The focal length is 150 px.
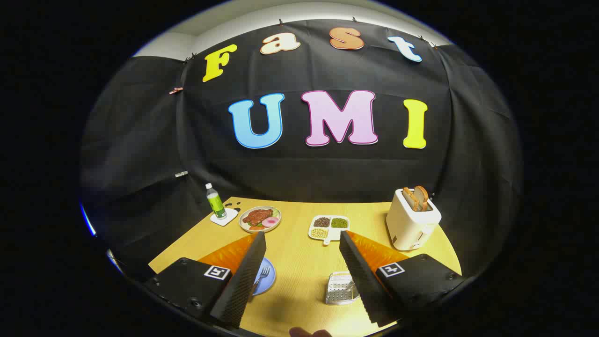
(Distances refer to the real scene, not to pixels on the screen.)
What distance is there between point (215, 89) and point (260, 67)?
0.334 meters

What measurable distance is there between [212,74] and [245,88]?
0.368 m

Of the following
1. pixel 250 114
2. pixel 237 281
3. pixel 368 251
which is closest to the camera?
pixel 237 281

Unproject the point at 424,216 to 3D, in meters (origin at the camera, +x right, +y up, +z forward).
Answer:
(0.344, -0.136, 0.319)

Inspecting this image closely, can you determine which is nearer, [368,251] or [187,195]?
[368,251]

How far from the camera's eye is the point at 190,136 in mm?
872

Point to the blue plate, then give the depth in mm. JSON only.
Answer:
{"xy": [267, 281], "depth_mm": 343}

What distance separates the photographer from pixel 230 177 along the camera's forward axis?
0.933m

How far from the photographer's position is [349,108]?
631 mm

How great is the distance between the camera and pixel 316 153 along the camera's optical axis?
2.477 feet

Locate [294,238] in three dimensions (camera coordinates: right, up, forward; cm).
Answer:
(-3.5, -28.9, 55.8)

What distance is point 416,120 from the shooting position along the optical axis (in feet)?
1.902

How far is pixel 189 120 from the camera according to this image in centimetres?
82.4

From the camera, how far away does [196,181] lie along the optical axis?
0.971 m

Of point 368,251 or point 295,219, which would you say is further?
point 295,219

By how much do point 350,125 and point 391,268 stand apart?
710 millimetres

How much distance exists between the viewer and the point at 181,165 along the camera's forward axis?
2.908 feet

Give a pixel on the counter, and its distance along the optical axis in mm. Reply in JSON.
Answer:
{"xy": [299, 262], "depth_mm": 430}

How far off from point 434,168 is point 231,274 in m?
1.004
